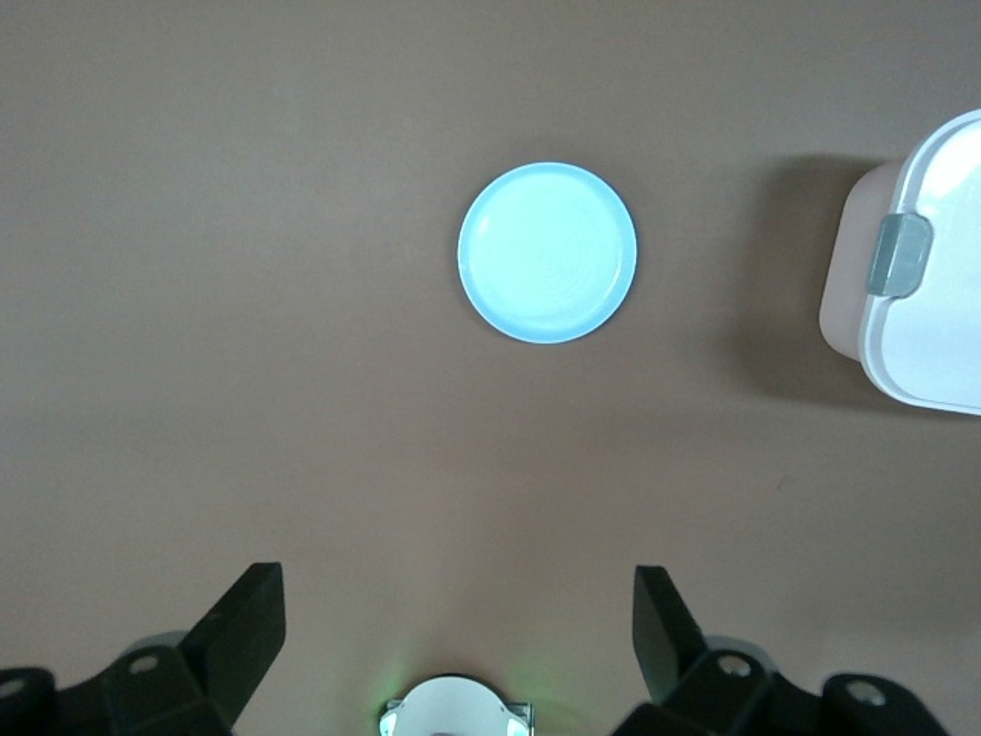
Prompt: How wide is the blue plate, so I know how far to open the claw?
Response: Somewhere near 18.4 centimetres.

